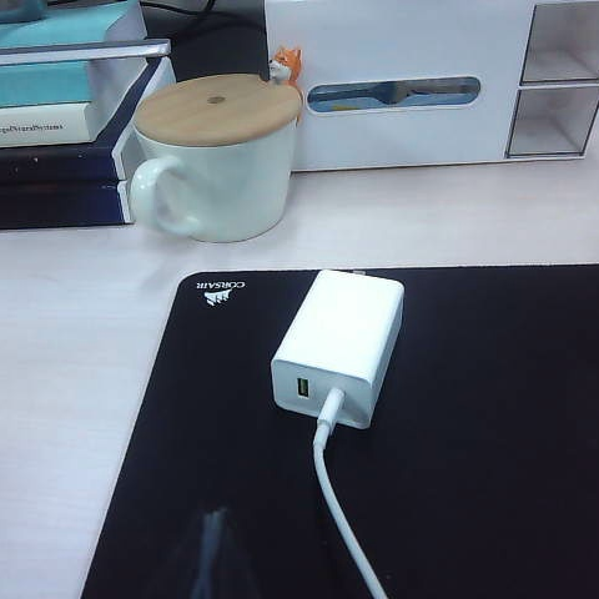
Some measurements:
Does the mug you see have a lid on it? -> Yes, the mug has a wooden lid on top.
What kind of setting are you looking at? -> I am looking at a light-coloured desk with a black mat, some books and a mug on it.
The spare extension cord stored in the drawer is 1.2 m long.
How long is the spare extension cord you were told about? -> The spare extension cord is 1.2 m long.
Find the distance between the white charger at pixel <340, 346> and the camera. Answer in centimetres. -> 24
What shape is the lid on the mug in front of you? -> The lid on the mug is round.
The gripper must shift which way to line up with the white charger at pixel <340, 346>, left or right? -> right
